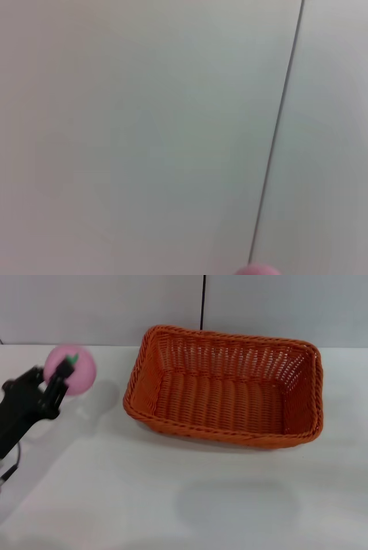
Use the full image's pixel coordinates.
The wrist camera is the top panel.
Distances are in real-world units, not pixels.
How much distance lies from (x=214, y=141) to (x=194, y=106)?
0.169 feet

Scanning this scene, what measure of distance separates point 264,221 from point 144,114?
0.749 ft

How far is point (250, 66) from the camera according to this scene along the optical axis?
0.406 meters

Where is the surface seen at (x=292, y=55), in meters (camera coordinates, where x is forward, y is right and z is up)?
(0.447, 0.143, 0.107)

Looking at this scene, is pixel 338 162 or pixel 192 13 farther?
pixel 338 162

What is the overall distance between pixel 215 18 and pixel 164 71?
8.4cm

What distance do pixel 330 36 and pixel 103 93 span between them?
1.078 feet

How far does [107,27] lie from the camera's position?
11.60 inches

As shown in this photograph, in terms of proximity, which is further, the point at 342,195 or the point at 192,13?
the point at 342,195

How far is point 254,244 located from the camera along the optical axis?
17.66 inches

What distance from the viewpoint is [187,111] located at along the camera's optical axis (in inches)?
14.27

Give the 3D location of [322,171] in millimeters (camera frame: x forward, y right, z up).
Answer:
(498, 200, -45)

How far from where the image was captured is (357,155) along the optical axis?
53.2 centimetres

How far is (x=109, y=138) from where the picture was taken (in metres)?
0.316

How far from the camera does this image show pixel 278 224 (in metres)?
0.467

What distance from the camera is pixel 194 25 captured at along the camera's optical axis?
1.147 feet

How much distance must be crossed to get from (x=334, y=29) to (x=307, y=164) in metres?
0.186

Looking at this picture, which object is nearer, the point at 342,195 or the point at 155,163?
the point at 155,163

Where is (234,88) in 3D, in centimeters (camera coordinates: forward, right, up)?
(39.7, 6.1, 5.8)

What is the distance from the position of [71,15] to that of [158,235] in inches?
9.01

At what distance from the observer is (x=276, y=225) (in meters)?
0.466
